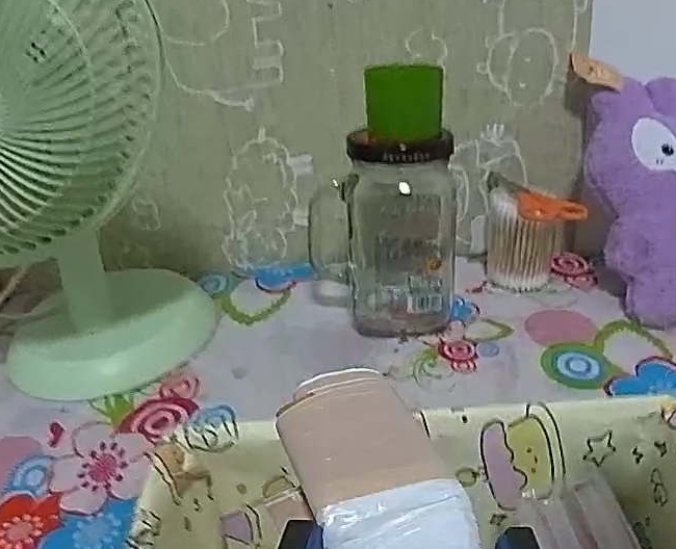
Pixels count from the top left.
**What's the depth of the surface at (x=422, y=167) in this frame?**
About 41 centimeters.

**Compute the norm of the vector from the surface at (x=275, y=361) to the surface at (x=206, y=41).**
About 27 centimeters.

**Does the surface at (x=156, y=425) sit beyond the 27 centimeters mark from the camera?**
Yes.

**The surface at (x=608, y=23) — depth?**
About 50 centimeters.

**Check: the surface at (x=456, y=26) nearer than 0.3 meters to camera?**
No.

